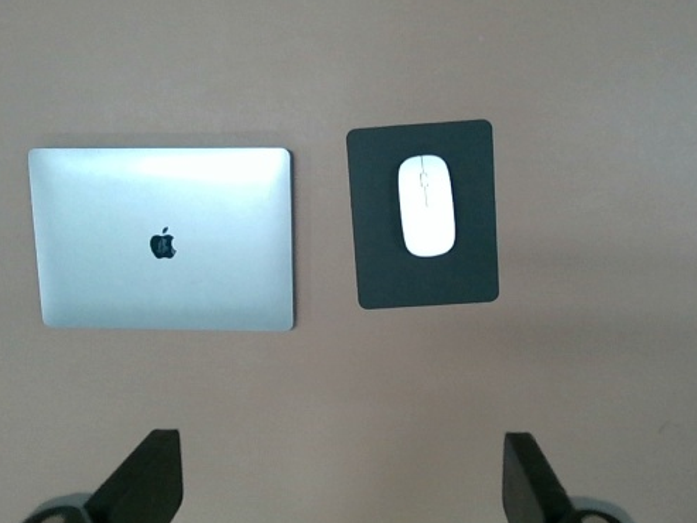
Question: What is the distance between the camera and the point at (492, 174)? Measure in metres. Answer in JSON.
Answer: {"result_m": 0.613}

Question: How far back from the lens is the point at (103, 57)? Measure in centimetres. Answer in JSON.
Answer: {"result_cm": 62.6}

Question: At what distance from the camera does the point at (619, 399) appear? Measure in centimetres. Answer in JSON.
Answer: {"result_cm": 64.2}

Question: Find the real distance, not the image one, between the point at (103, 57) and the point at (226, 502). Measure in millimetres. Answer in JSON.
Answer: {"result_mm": 554}

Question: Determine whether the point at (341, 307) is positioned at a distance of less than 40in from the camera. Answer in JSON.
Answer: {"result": true}

